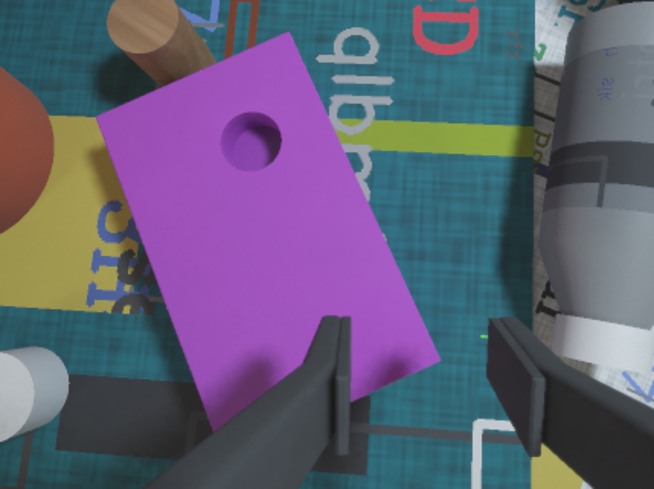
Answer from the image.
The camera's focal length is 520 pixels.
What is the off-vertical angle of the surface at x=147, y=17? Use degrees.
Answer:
90 deg
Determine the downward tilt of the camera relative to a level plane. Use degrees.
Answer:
82 deg
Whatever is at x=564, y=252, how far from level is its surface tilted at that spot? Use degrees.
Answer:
63 deg
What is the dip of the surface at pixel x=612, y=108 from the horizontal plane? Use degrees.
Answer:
34 deg
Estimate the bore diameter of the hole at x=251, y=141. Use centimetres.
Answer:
2 cm
